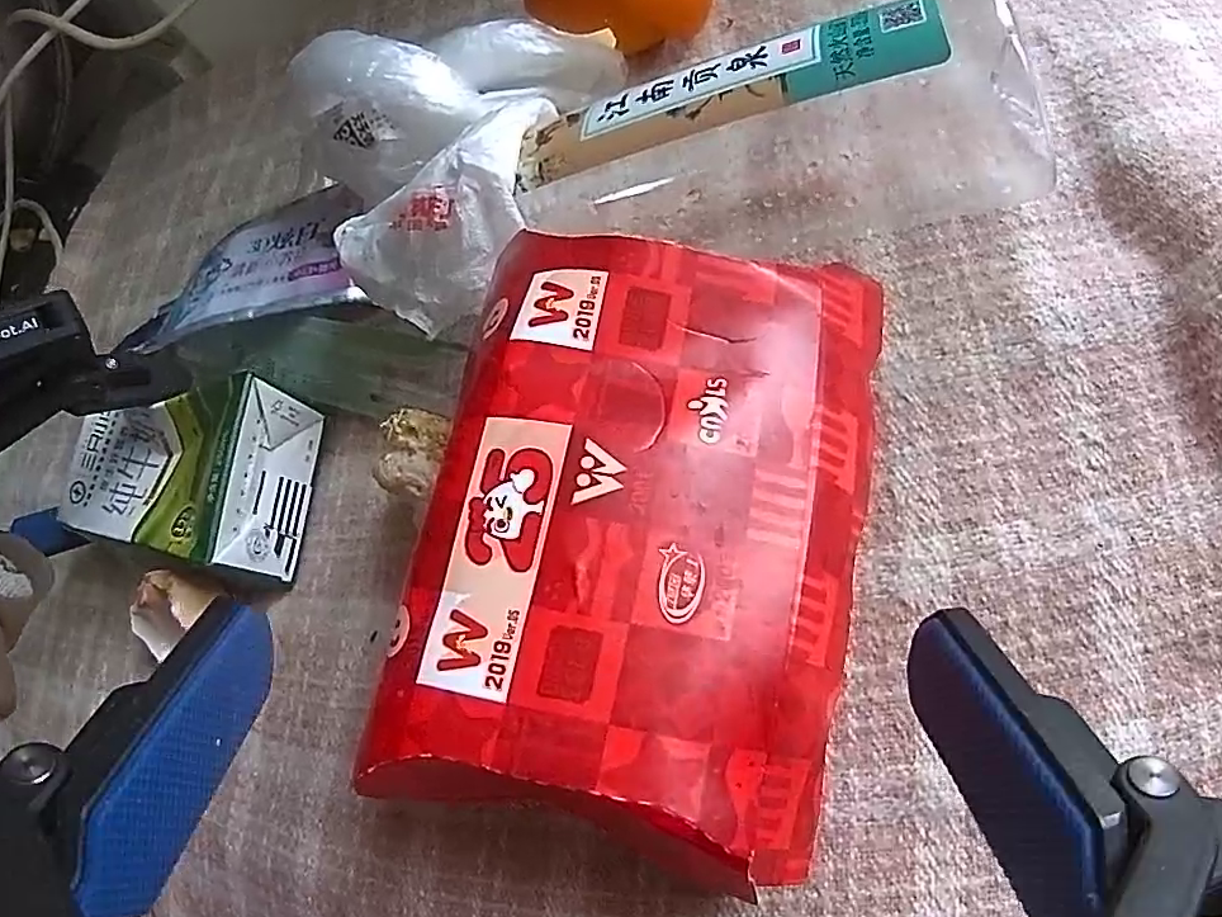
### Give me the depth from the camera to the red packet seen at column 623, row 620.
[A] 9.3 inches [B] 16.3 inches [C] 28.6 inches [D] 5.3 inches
D

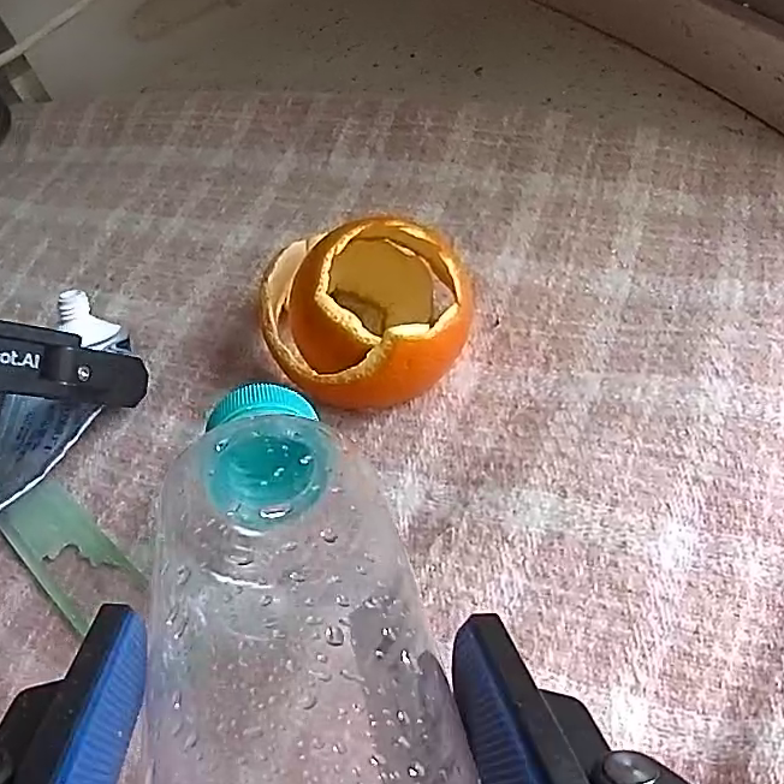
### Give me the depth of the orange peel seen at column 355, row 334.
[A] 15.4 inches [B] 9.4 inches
B

